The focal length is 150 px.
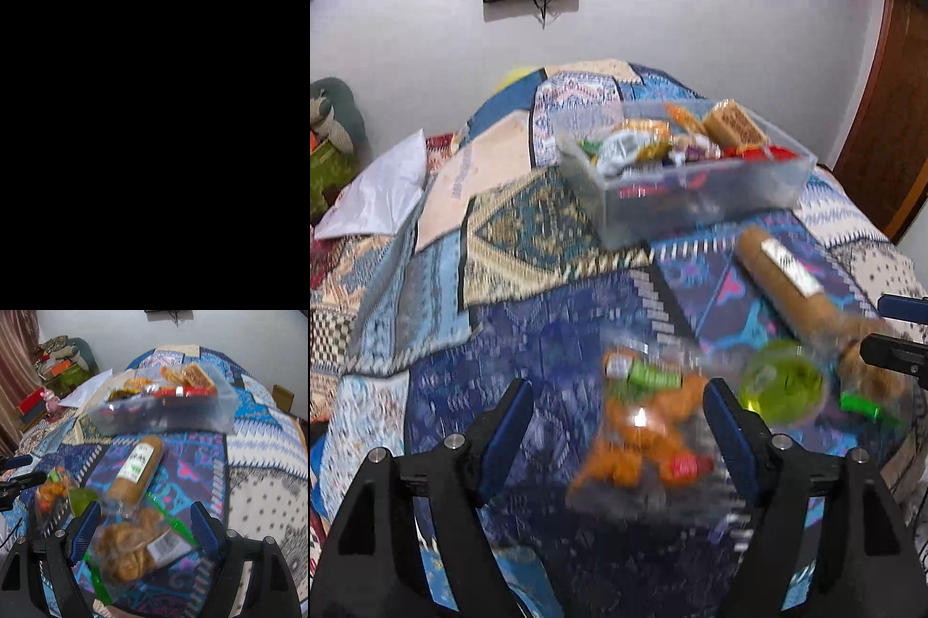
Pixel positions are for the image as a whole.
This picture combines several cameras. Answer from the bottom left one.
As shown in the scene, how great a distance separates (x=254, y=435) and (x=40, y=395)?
1285 mm

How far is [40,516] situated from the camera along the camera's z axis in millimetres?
171

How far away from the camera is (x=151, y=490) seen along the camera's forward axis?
0.592 ft

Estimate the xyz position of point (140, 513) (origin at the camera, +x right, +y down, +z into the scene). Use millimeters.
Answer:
(-13, 49, 141)

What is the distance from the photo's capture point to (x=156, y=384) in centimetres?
23.6

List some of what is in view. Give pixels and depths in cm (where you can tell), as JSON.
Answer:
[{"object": "cardboard box", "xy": [282, 397]}, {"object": "bin", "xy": [161, 421], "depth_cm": 23.9}, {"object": "roll pack", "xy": [140, 466], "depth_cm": 16.3}, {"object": "pink toy", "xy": [50, 399], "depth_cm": 80.9}]

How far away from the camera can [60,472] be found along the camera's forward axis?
194 millimetres

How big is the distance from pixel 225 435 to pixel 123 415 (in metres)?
0.177

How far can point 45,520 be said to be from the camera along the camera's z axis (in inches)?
6.52

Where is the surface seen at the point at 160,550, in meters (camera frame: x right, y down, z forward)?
(0.006, 0.069, 0.103)

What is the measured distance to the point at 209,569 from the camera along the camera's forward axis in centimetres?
11.1

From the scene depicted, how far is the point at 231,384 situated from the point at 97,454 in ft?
1.539

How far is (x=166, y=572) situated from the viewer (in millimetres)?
115

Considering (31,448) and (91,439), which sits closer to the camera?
(91,439)

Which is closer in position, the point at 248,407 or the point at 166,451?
the point at 166,451

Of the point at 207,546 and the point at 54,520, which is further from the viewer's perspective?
the point at 54,520

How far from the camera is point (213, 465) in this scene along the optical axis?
0.628 feet

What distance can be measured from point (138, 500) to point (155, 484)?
4.1 centimetres
